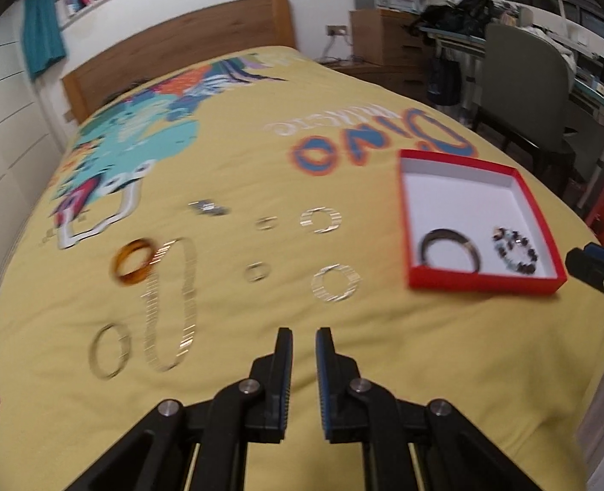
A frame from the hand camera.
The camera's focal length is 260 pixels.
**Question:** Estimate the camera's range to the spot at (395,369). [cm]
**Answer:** I'd estimate 19.2 cm.

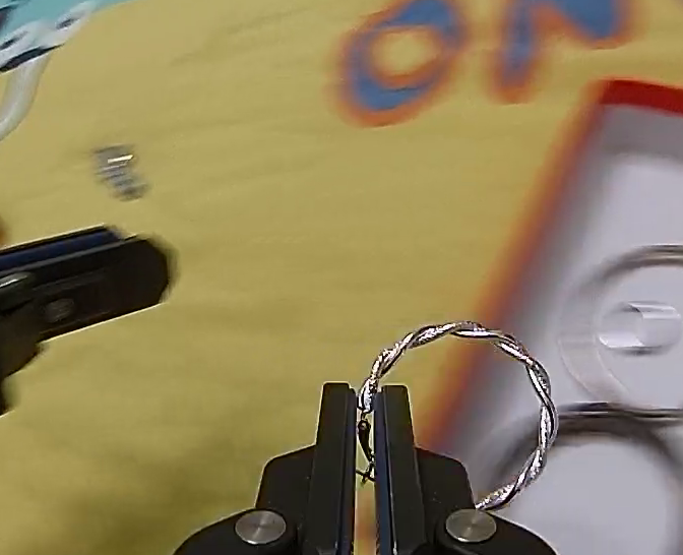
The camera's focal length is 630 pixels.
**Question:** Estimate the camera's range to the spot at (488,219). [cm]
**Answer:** I'd estimate 26.0 cm.

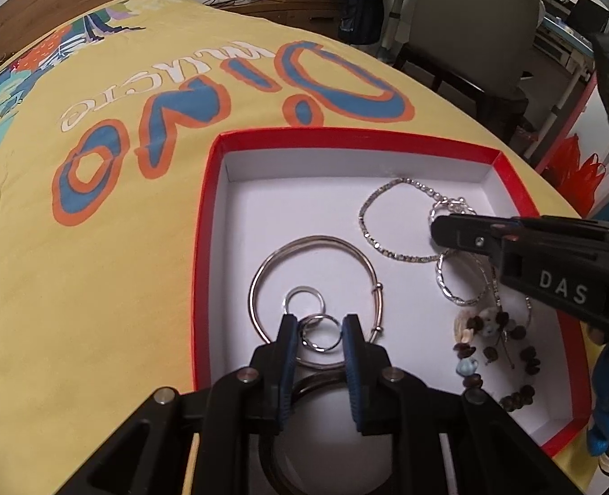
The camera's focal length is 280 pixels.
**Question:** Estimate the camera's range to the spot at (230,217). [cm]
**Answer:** I'd estimate 15.6 cm.

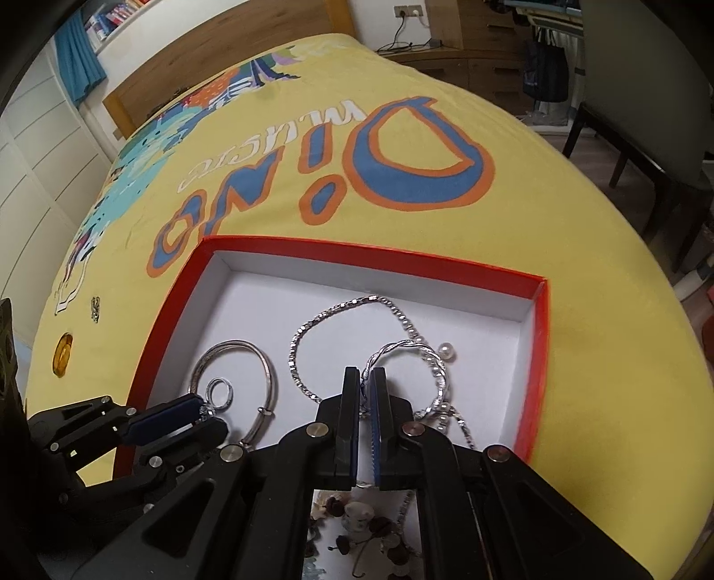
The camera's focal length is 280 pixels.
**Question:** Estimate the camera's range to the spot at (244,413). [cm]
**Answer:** I'd estimate 13.6 cm.

